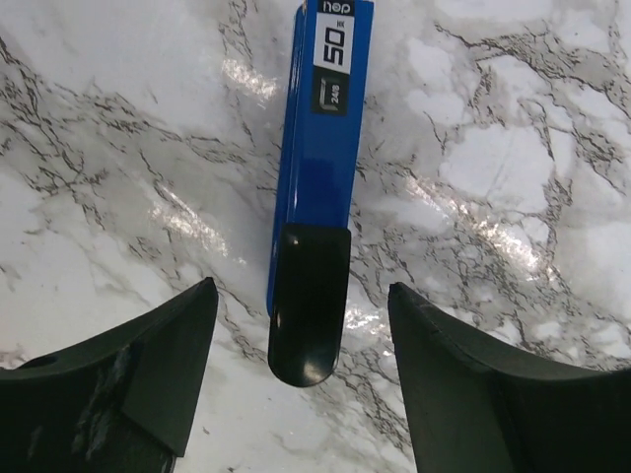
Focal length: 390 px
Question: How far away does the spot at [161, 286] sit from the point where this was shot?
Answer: 19.8 centimetres

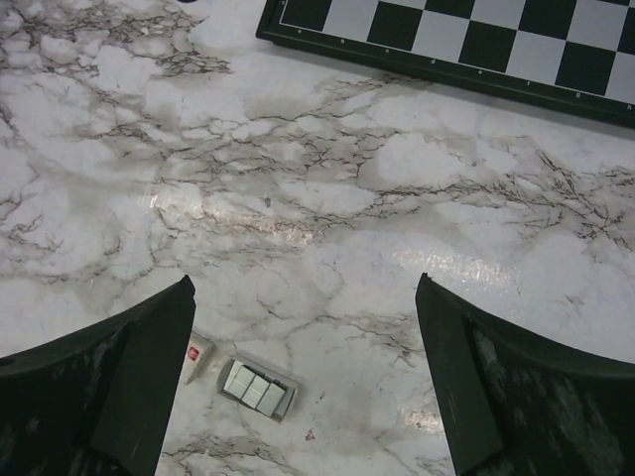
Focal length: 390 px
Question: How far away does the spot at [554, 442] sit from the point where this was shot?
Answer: 6.4 centimetres

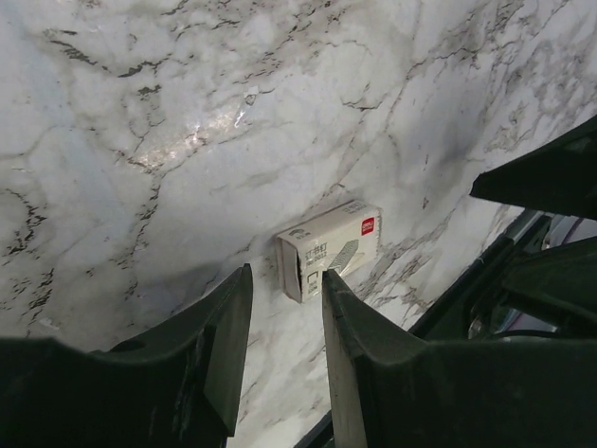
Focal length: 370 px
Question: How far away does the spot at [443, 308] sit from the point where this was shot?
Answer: 33.9 centimetres

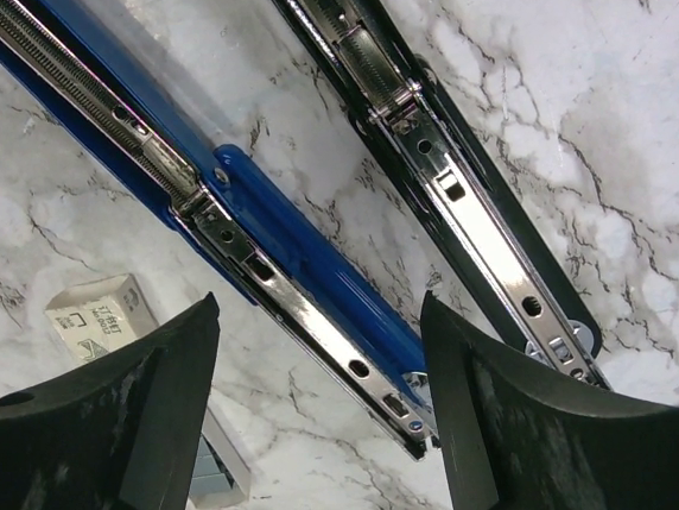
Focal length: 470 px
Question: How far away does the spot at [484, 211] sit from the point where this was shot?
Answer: 15.3 centimetres

